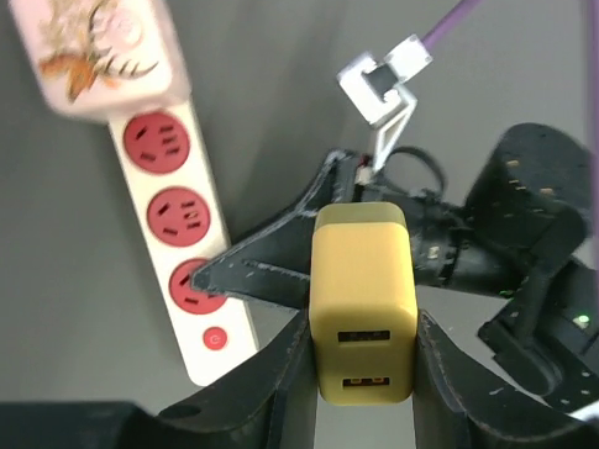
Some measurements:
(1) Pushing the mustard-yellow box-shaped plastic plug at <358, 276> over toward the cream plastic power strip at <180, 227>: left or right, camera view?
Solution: left
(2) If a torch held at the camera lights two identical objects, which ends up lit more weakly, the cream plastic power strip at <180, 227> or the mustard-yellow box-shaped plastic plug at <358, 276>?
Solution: the cream plastic power strip
